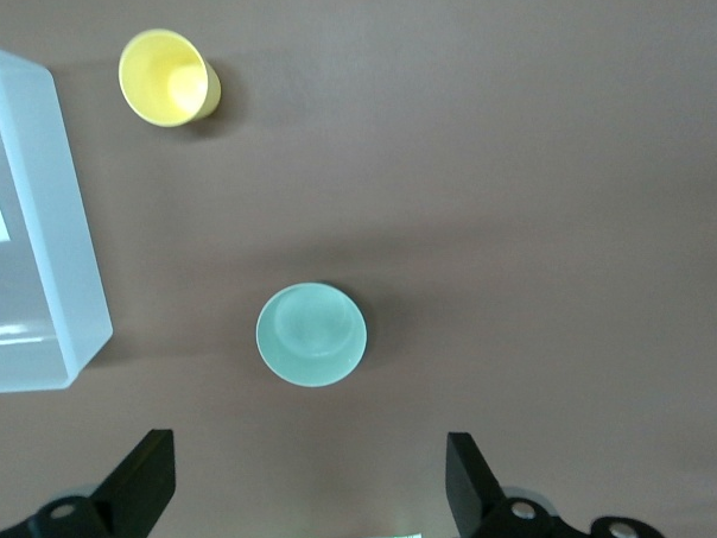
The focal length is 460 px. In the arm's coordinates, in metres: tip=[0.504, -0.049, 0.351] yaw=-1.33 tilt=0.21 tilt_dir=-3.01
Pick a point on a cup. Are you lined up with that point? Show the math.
Cup: at (170, 87)
Where the gripper would land: (340, 224)
Error right in the picture: about -0.172 m
Error up in the picture: about 0.146 m
Picture right, in the arm's axes = (cos(yaw), sin(yaw)) = (cos(-1.33), sin(-1.33)) = (0.238, -0.971)
Picture up, in the arm's axes = (-sin(yaw), cos(yaw)) = (0.971, 0.238)
Move = error right * picture right + error up * picture up = -0.172 * (0.238, -0.971) + 0.146 * (0.971, 0.238) = (0.101, 0.202) m
Goal = tip + move = (0.504, -0.049) + (0.101, 0.202) = (0.605, 0.153) m
Length of the move = sqrt(0.101^2 + 0.202^2) = 0.226 m
Lined up (within 0.02 m)? 0.226 >= 0.02, so no
